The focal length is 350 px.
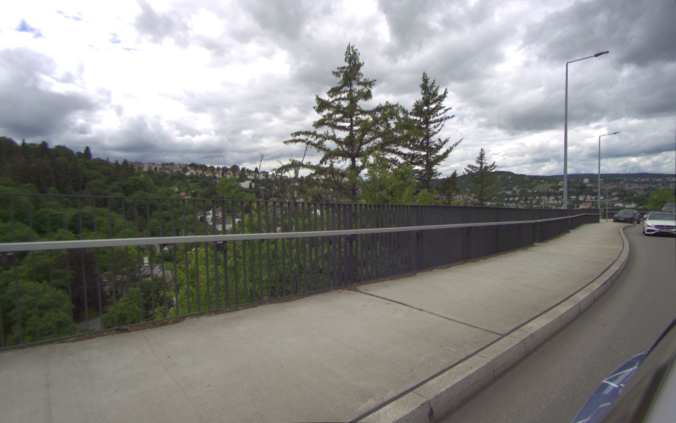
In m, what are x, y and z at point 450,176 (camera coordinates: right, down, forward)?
(8.15, -2.09, 24.43)

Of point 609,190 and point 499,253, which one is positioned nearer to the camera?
point 499,253

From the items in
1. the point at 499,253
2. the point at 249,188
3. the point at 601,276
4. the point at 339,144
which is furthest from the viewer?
the point at 339,144

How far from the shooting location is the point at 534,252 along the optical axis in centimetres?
1011

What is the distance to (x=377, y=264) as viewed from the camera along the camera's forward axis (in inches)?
364

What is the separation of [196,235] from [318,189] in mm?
11343

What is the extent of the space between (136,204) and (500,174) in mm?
26322

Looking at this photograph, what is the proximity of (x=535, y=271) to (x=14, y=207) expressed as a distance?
8.20 m

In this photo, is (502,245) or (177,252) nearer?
(177,252)

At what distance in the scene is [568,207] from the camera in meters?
19.8

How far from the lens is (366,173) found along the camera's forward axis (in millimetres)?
10728

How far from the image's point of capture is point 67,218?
3.21 meters

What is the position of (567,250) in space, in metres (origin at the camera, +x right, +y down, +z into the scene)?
(7.27, 1.29, 10.88)

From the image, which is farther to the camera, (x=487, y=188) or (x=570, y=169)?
(x=487, y=188)

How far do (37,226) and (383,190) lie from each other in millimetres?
8446

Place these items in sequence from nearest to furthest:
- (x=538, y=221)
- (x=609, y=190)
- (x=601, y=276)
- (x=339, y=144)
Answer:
(x=601, y=276) → (x=538, y=221) → (x=339, y=144) → (x=609, y=190)

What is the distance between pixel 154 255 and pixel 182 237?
338 mm

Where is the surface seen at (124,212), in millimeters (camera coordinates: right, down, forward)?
(-2104, 51, 3521)

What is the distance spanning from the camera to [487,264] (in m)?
7.86

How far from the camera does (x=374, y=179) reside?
10723 millimetres

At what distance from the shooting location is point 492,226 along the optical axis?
31.1 feet

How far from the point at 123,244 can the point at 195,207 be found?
86 centimetres

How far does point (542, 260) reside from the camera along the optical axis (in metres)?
8.79
